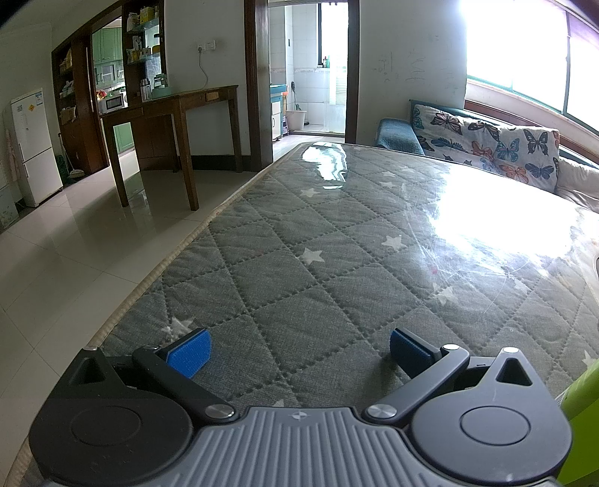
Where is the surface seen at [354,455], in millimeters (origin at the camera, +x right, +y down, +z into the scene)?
(11, 38, 46)

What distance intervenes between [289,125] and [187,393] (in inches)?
147.52

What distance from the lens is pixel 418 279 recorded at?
0.19 metres

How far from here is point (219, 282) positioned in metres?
0.19

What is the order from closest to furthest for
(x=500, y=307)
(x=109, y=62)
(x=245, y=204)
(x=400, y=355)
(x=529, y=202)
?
(x=400, y=355) → (x=500, y=307) → (x=245, y=204) → (x=529, y=202) → (x=109, y=62)

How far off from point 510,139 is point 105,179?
11.949 feet

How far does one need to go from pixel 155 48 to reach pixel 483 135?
8.945 ft

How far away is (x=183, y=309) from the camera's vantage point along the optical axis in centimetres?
16.7

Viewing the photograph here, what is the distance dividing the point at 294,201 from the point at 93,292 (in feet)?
4.27

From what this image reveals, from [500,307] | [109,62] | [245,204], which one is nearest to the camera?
[500,307]

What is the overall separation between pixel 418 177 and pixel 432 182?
0.02 metres

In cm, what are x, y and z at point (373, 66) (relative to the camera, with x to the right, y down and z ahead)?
(47.2, -129.1, 144.8)

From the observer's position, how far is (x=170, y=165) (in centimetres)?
232.3

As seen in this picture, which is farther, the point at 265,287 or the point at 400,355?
the point at 265,287

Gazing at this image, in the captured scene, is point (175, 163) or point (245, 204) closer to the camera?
point (245, 204)

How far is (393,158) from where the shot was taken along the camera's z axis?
0.42 metres

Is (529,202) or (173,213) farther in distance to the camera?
(173,213)

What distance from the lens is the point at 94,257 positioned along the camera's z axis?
1297mm

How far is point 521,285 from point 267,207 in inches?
9.85

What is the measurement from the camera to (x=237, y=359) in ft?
0.46

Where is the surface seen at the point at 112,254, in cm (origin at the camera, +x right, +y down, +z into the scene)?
(-106.7, -5.4, 131.9)

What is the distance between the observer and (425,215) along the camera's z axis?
266 mm

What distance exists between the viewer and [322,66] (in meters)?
3.22
